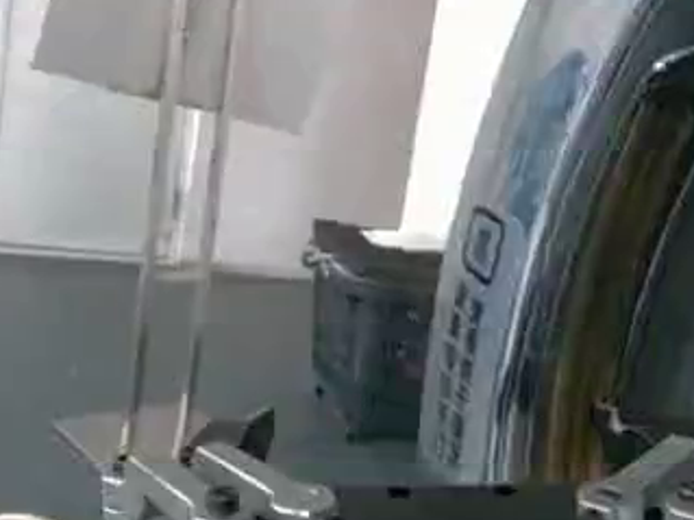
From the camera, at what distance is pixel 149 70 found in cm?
117.4

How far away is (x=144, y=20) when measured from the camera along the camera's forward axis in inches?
44.97

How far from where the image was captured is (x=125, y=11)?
1126 millimetres

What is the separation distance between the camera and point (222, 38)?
119.5 centimetres
